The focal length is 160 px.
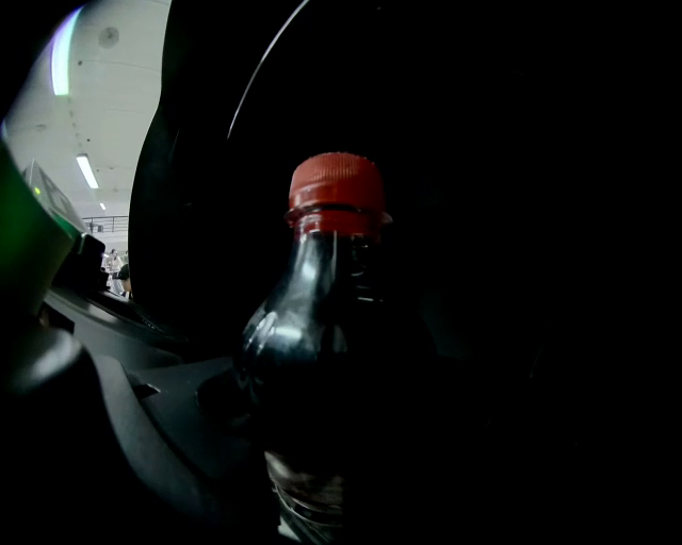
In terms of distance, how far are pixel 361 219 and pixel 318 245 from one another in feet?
0.087

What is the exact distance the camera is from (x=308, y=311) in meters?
0.075

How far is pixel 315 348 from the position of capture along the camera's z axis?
0.228 feet

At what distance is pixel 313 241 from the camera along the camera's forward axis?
83mm

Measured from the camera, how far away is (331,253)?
0.262ft

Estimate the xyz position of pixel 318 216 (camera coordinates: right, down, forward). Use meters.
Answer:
(-0.012, -0.029, 0.080)

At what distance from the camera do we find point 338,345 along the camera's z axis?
0.071 metres

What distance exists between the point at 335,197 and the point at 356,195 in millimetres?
11

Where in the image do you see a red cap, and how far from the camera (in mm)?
[338, 193], 75 mm

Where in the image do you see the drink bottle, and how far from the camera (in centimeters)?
(321,342), 7.0 centimeters

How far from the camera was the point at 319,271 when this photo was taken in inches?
3.13

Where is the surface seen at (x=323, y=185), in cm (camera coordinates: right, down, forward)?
(-0.9, -4.5, 7.7)

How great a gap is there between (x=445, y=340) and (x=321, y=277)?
191 millimetres

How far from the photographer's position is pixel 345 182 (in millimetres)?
76

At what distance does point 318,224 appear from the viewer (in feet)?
0.266
